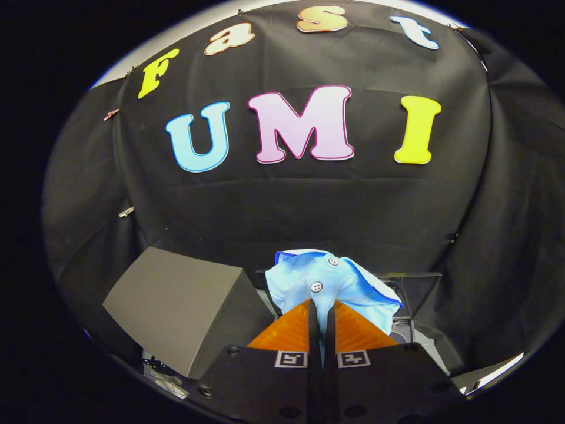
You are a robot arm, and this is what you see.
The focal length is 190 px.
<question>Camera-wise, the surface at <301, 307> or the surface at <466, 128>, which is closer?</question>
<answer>the surface at <301, 307></answer>
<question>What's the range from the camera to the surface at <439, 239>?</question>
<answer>69.2 cm</answer>
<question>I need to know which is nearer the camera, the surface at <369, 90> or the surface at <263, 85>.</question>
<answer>the surface at <369, 90></answer>
